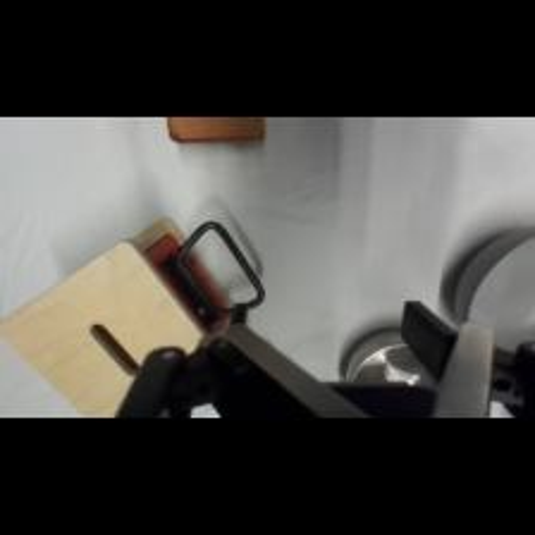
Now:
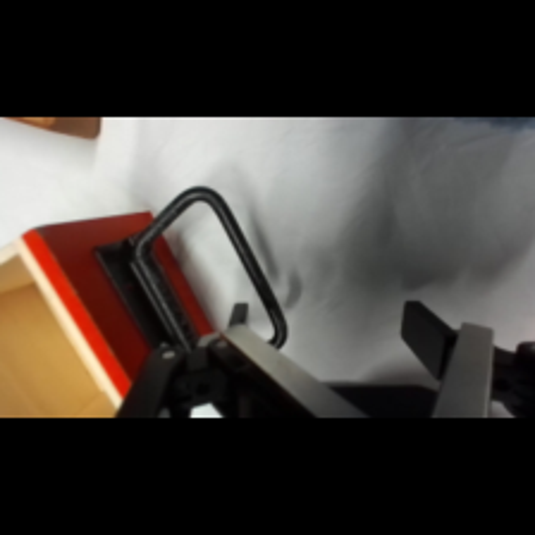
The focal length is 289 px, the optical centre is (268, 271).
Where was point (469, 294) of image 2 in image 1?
[503, 161]
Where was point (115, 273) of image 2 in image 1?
moved
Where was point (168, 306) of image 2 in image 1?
moved
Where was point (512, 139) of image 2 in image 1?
out of view
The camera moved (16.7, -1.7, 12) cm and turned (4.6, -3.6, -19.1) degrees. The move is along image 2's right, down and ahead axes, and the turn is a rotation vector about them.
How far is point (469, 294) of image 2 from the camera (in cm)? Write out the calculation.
Same point in image 1: (503, 161)
Lens distortion: small
Corrected for the turn = (503, 161) rotated by (-4.6, 3.6, 19.1) degrees = (551, 269)
Shift in x = 551 - 469 = 82 px
Pixels from centre = 551 - 268 = 283 px
Depth = (focal length · move right - pixels from centre · move ahead) / shift = (289 · 16.7 - 283 · 12) / 82 = (4826.3 - 3396) / 82 = 1430.3 / 82 = 17.4 cm
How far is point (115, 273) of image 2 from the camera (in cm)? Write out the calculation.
Same point in image 1: it moved, so can't triangulate
Depth ≈ 13.9 cm
